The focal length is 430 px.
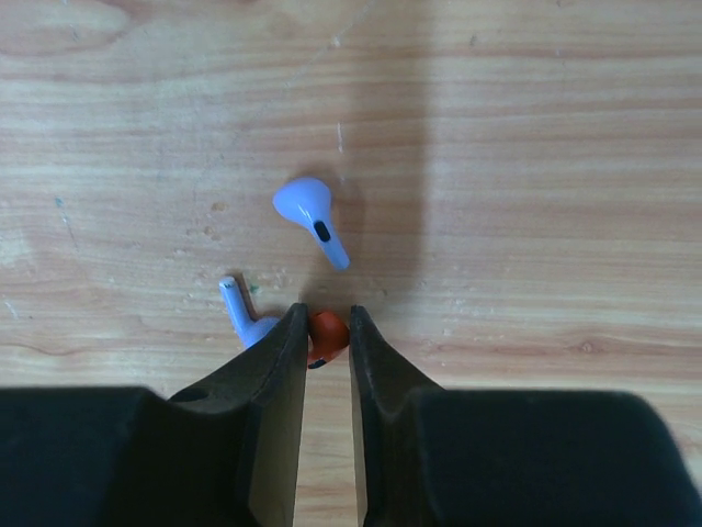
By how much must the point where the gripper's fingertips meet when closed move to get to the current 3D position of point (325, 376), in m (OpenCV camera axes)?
(-0.002, 0.026, 0.019)

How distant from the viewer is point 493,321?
153mm

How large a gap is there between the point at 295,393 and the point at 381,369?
3.1 centimetres

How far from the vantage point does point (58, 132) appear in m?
0.123

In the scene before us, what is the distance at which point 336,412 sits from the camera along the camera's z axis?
178mm

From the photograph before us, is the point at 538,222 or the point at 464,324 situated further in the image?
the point at 464,324

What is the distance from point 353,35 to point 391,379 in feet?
0.280

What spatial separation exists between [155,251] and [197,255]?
0.047 feet

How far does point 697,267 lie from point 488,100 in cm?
9.3

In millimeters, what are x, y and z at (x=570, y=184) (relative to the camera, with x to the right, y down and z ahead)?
(67, -23, 128)

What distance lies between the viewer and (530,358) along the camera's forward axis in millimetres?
161

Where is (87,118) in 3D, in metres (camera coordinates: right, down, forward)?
(-0.075, -0.041, 0.121)

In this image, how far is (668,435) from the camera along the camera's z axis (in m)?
0.033

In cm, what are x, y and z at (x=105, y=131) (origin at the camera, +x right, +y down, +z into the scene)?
(-7.0, -3.8, 12.3)

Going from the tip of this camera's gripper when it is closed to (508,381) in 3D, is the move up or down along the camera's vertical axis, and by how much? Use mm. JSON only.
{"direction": "down", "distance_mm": 28}

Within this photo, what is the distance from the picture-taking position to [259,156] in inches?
4.95

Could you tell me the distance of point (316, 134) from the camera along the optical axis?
12.2 centimetres

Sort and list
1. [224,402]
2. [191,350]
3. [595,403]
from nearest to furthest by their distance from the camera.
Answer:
[595,403] → [224,402] → [191,350]

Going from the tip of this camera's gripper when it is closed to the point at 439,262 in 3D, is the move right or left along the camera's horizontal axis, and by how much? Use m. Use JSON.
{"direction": "right", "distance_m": 0.037}

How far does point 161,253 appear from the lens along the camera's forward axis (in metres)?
0.143

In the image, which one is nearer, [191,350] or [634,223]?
[634,223]

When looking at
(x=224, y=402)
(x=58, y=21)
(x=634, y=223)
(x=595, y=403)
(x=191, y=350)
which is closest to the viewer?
(x=595, y=403)

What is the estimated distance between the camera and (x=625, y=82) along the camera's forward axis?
4.46 inches

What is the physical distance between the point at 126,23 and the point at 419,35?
0.248 ft

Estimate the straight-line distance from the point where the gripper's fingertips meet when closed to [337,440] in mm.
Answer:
71

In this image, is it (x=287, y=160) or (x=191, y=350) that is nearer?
(x=287, y=160)

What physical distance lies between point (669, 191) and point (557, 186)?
0.034 meters
